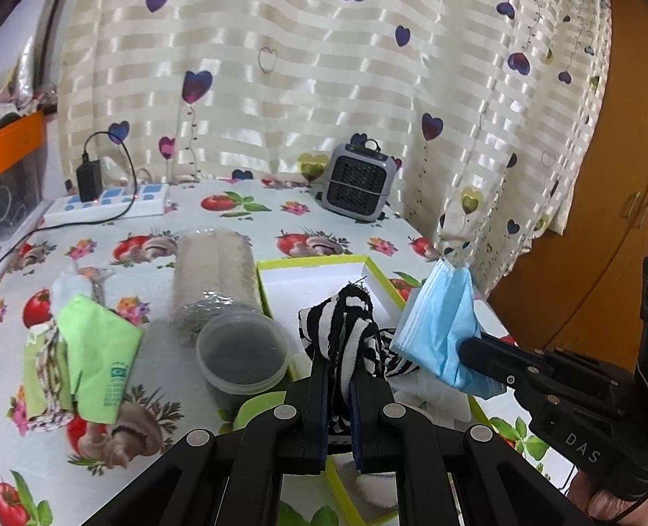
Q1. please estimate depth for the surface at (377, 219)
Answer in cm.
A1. 56.3 cm from the camera.

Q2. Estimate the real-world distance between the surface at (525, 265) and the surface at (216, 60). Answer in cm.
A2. Looks like 109.9 cm.

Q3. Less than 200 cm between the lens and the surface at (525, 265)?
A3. Yes

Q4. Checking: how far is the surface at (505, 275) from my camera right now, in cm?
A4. The surface at (505, 275) sits about 87.1 cm away.

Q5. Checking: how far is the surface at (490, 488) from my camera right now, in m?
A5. 0.039 m.

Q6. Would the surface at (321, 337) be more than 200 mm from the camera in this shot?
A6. No

